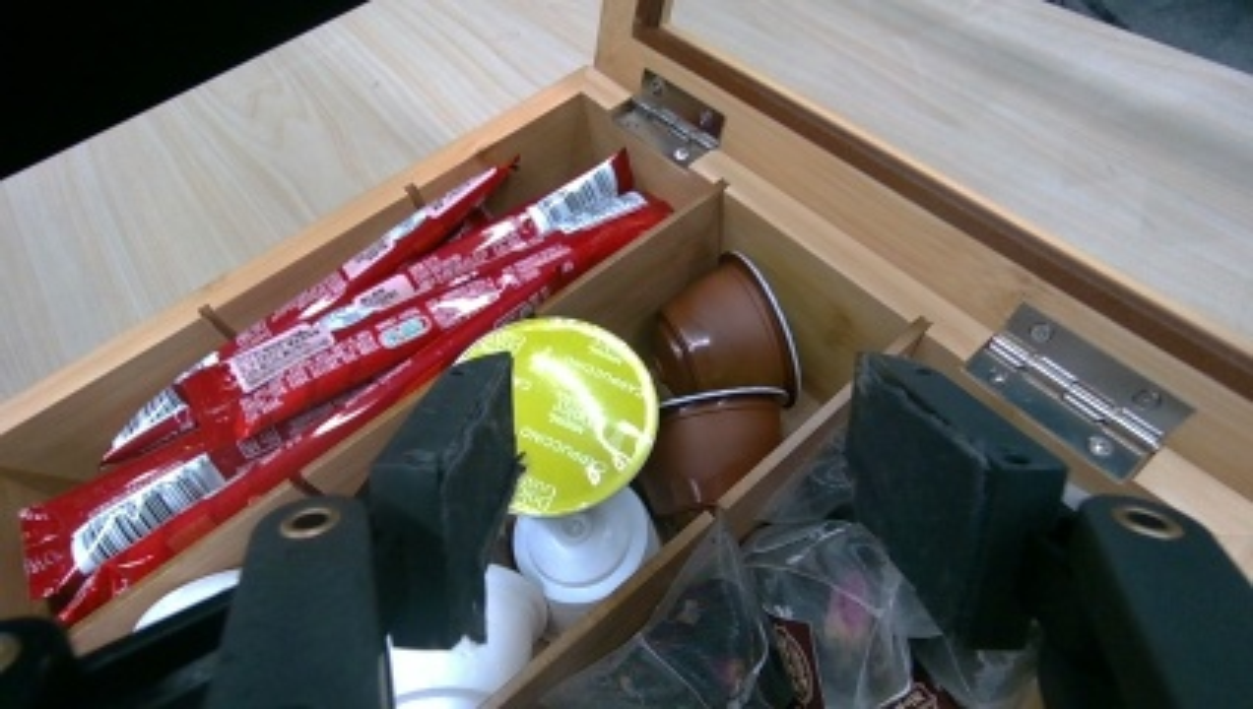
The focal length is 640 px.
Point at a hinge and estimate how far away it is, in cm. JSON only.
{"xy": [1077, 391], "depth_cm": 14.3}
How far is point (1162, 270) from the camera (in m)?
0.245
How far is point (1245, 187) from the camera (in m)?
0.263
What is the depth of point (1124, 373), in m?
0.137
